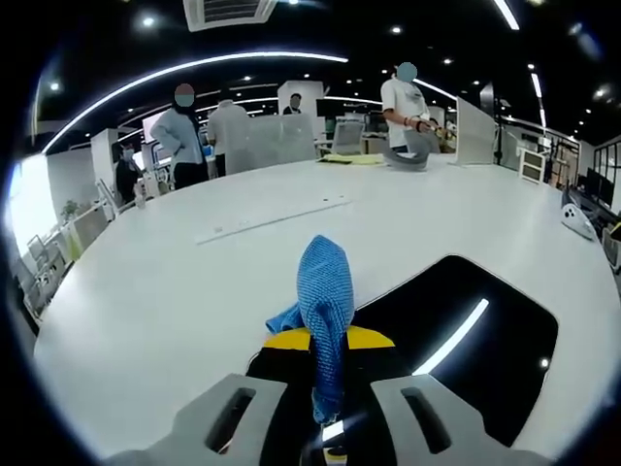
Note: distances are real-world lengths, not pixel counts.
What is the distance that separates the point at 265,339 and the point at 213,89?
245.99 inches

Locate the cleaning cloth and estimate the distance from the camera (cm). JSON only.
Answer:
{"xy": [324, 301], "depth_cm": 10.4}

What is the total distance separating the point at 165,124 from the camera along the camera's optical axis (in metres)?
1.13

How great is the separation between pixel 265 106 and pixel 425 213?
22.098ft

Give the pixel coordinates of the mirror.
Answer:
(485, 340)

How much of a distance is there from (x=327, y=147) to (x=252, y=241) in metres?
2.91

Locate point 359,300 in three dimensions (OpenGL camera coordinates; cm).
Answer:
(3.1, -5.2, -16.2)

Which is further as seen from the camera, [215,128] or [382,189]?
[215,128]

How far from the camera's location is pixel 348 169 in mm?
656

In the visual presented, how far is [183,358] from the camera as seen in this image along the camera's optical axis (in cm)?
10.9

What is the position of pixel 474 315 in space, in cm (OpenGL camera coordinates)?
(12.3, -6.2, -12.2)

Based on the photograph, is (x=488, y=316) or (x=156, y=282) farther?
(x=156, y=282)

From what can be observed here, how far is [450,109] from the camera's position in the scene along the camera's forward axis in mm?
4495

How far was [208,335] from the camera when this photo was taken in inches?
5.19

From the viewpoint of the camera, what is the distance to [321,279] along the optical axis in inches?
4.76

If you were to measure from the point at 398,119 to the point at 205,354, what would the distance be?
164.0 cm

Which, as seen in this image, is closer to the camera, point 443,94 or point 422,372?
point 422,372

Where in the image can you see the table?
(146,282)

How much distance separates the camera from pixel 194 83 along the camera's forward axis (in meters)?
3.16

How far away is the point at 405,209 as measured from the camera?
328 mm
